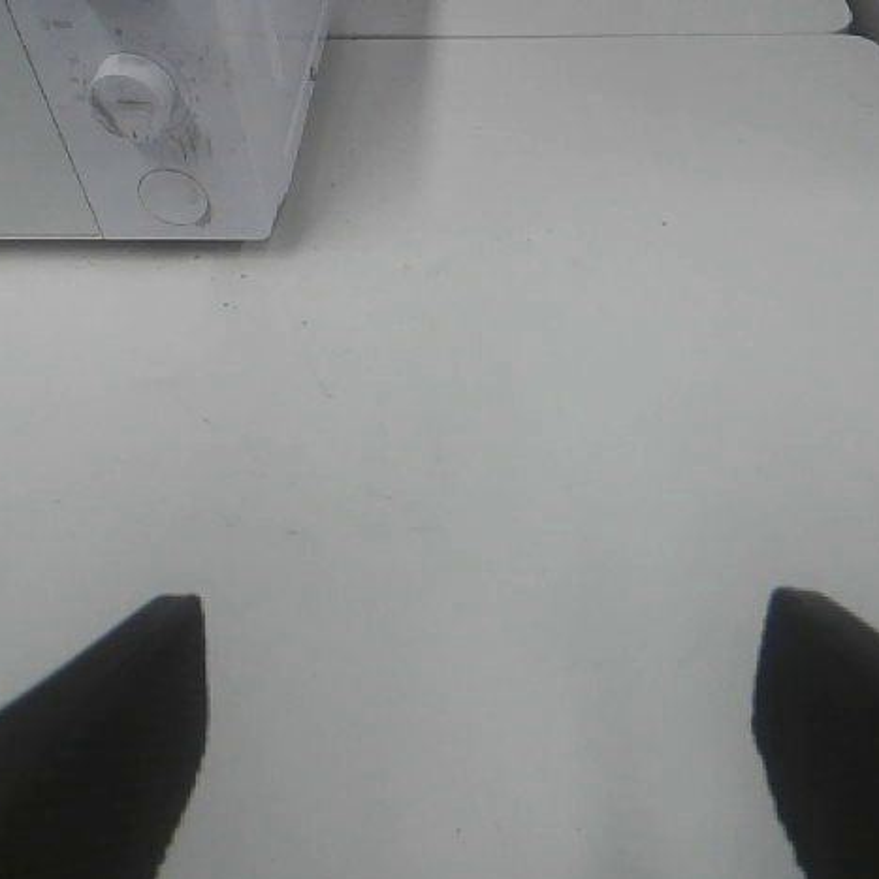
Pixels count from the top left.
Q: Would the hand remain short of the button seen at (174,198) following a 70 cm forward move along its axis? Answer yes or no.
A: no
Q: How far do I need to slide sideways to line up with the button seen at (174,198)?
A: left by 6.1 in
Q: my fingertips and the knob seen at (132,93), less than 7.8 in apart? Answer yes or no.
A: no
